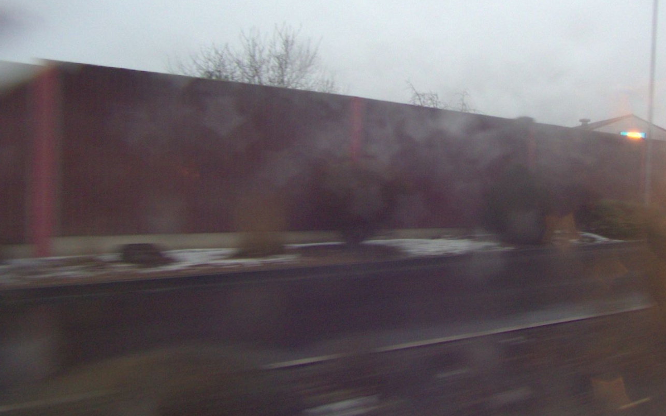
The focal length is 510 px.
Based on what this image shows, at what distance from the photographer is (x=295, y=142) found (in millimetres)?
11350

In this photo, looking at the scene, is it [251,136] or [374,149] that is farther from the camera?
[374,149]

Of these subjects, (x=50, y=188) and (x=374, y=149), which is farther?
(x=374, y=149)

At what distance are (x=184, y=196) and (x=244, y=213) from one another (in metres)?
1.51

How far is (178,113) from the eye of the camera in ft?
34.0

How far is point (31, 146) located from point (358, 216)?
19.3ft

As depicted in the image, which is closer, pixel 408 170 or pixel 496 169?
pixel 408 170

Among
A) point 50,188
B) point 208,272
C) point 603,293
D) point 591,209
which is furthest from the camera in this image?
point 603,293

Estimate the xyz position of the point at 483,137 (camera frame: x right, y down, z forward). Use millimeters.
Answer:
(4159, -1883, 13614)

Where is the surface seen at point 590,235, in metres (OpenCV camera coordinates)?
(6.82, 0.72, 12.81)

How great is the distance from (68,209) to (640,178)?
17.8 metres

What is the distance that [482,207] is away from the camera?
12.5 meters

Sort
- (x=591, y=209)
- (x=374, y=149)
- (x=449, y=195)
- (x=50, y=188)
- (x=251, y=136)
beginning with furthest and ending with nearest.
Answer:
(x=591, y=209) > (x=449, y=195) > (x=374, y=149) > (x=251, y=136) > (x=50, y=188)

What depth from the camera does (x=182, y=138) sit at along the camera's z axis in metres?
10.4

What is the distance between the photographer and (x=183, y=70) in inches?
407

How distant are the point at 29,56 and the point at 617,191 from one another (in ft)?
55.4

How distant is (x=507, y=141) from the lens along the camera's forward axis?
14130mm

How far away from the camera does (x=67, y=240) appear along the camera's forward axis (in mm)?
9881

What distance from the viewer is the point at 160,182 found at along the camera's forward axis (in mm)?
10354

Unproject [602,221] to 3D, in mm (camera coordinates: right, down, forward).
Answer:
(7773, 391, 13909)

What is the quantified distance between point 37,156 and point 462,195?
946cm

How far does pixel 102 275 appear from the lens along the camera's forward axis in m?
7.92

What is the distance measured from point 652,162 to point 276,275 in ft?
52.0
